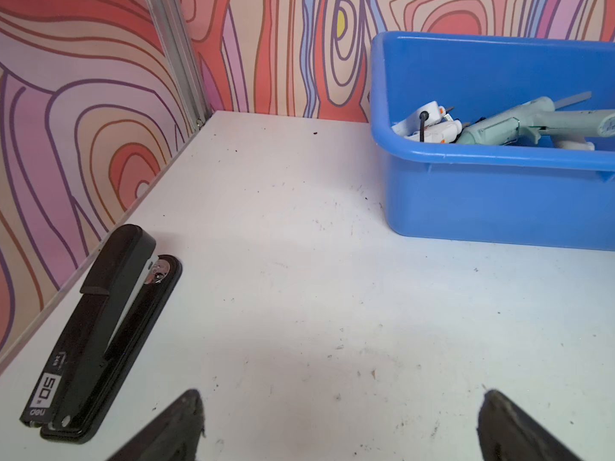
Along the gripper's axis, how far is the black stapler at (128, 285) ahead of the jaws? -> Approx. 137 millimetres
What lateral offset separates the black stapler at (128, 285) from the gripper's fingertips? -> Left: 176 millimetres
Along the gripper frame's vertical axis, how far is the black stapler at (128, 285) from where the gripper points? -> Down: 49 millimetres
